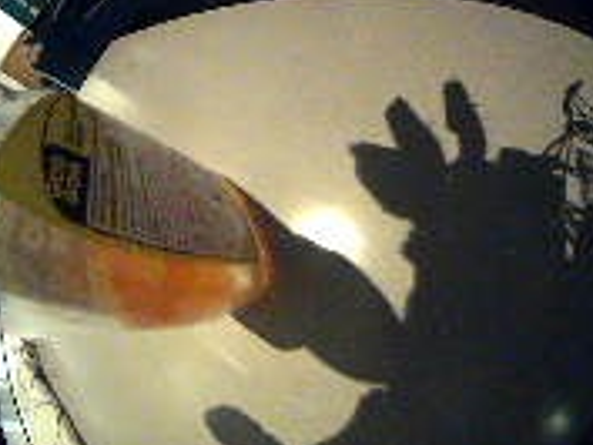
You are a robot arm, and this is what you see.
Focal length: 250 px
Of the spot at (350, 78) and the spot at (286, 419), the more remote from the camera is the spot at (350, 78).
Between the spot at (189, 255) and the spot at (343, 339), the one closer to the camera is the spot at (189, 255).
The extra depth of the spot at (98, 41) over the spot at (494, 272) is 1261mm.
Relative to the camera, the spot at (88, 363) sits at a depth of 156mm.
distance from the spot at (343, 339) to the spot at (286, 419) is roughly 45mm
